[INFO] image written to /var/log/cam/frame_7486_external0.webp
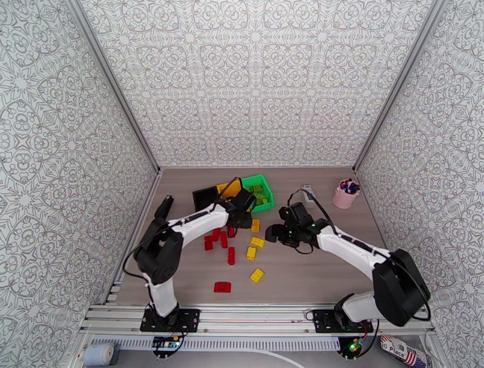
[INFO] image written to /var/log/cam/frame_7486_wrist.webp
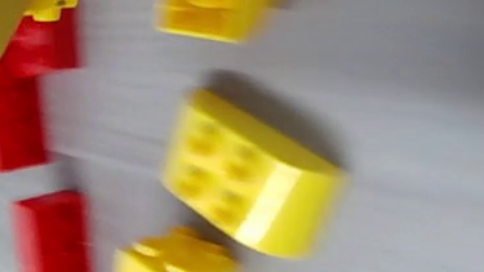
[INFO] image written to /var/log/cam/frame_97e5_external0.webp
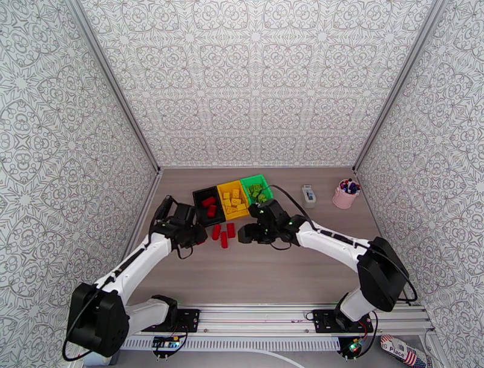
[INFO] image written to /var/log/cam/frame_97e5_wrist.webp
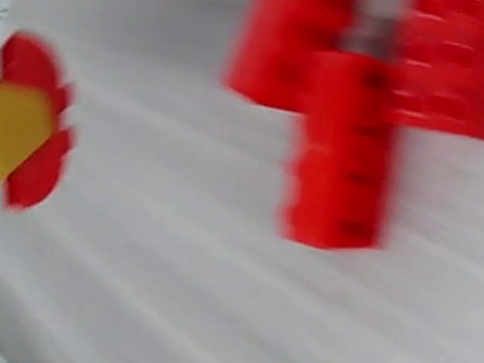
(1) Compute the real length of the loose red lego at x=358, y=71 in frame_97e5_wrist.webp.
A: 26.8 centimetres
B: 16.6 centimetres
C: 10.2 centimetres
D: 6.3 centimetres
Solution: D
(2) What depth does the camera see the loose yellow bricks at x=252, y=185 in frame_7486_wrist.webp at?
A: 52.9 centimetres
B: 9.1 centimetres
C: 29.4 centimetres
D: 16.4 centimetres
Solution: D
